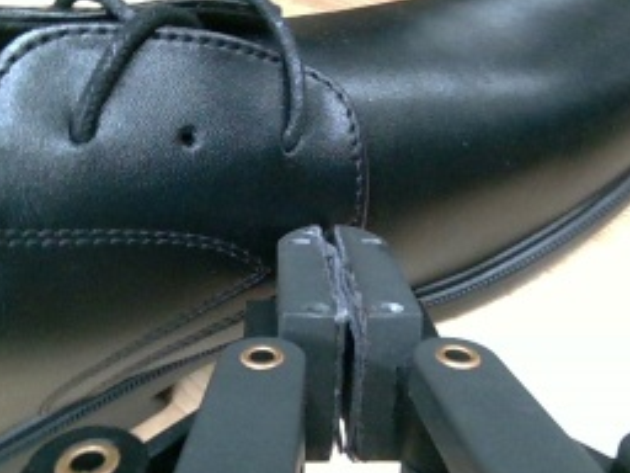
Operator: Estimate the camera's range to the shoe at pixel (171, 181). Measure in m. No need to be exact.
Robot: about 0.09 m
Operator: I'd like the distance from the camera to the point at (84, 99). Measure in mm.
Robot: about 81 mm
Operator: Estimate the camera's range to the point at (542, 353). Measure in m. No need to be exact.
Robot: about 0.15 m
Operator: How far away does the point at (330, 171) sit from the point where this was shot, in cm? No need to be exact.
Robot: about 10 cm
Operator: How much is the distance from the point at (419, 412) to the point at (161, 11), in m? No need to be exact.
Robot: about 0.07 m
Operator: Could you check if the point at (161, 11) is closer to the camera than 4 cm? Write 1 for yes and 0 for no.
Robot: 0
